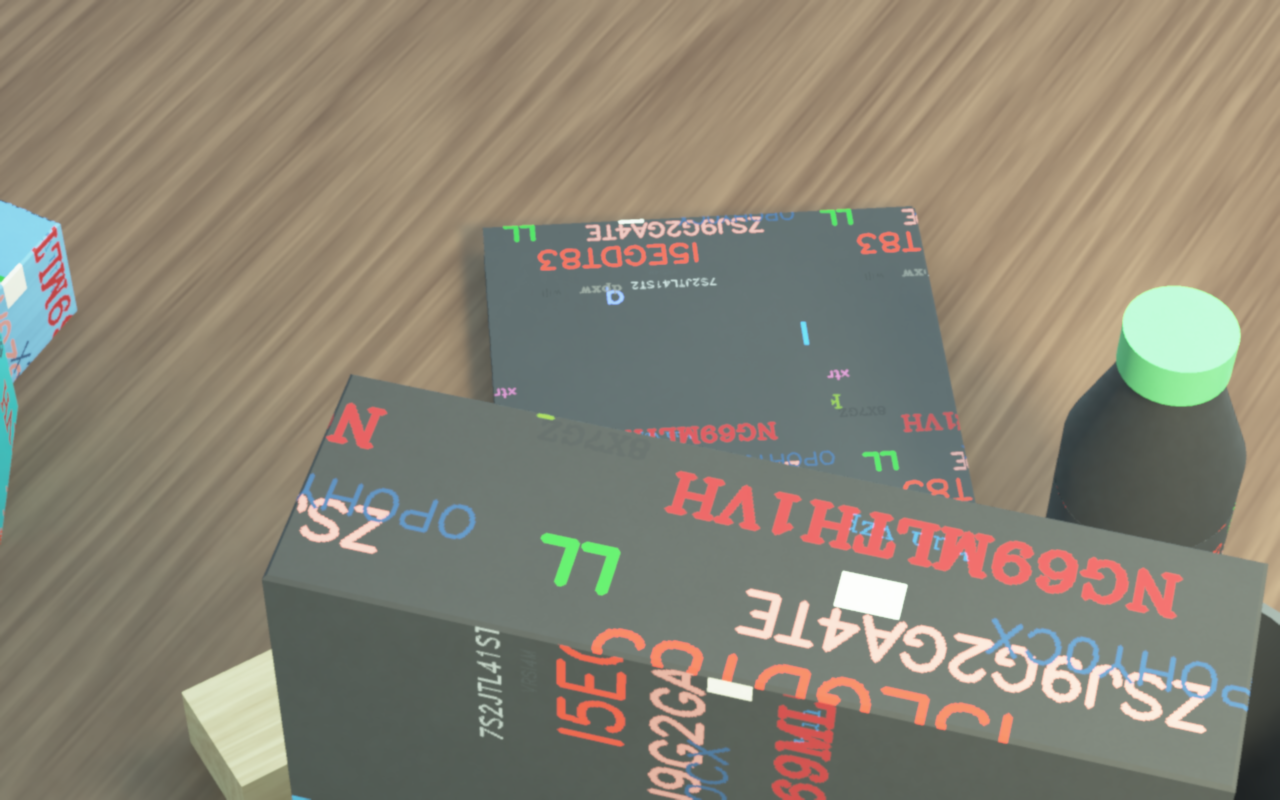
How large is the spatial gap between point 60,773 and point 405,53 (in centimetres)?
31.7

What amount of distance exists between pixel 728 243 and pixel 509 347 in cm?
8.5

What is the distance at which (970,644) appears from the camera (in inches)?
20.38

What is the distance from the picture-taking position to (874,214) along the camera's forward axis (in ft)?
3.16

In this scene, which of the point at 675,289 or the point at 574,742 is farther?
the point at 675,289

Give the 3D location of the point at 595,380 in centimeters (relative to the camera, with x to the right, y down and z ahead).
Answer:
(-1.4, -0.6, 91.5)

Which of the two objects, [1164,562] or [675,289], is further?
[675,289]

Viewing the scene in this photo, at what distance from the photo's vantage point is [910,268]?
94.9 centimetres

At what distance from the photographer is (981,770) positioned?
1.683 feet

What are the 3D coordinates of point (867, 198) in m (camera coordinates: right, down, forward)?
(0.078, -0.069, 0.990)

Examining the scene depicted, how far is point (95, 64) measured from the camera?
1.03 metres

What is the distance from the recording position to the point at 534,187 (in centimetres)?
99.1

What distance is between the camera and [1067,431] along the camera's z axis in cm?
78.0

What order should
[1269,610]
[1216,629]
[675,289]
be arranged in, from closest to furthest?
[1216,629]
[1269,610]
[675,289]

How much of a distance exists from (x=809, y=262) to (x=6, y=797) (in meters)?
0.31

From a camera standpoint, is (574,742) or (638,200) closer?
(574,742)

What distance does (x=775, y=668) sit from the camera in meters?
0.51

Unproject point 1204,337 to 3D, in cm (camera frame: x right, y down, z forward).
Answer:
(14.5, -1.6, 74.3)

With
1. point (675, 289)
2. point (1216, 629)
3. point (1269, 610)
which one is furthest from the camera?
point (675, 289)

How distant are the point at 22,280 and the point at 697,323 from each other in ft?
0.70

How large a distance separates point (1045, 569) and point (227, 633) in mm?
393

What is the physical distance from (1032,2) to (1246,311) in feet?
0.53

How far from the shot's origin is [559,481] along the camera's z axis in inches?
21.29
